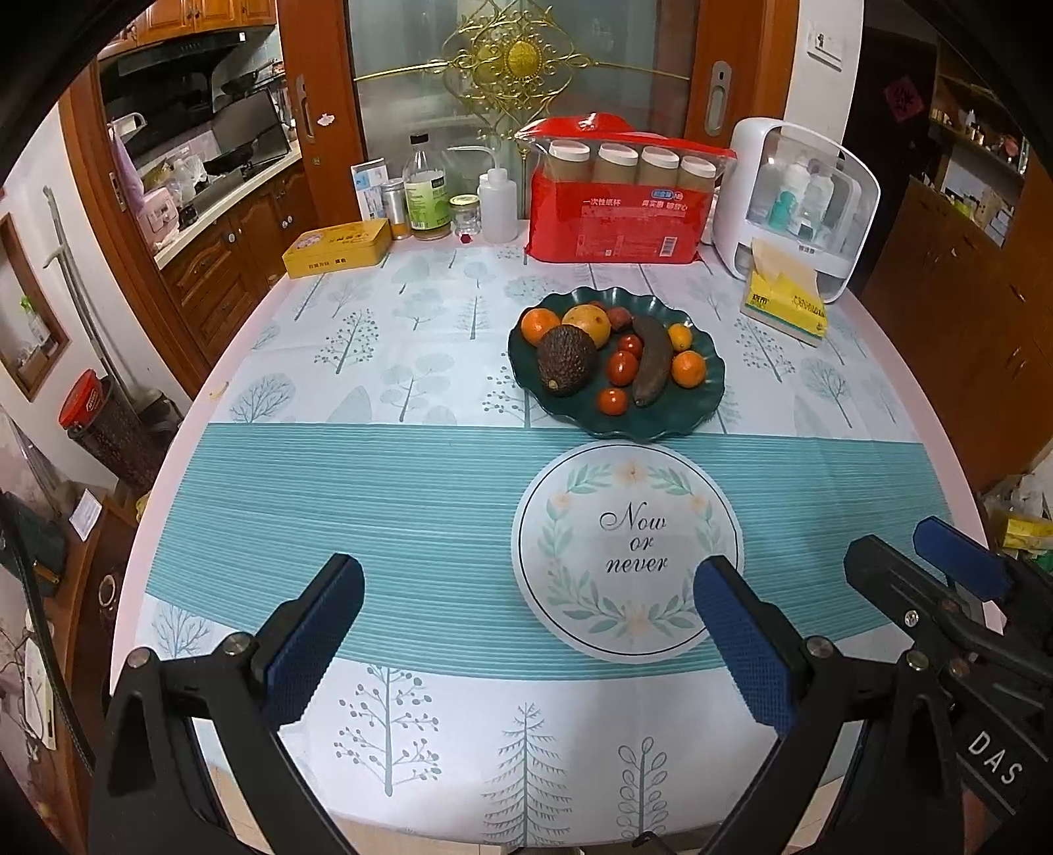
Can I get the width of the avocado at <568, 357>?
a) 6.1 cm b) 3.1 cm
a
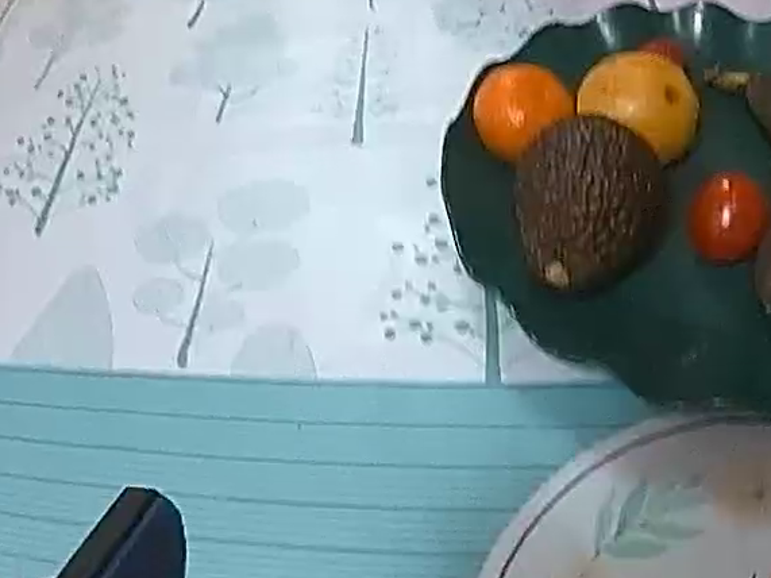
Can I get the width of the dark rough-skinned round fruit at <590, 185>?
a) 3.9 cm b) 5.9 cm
b
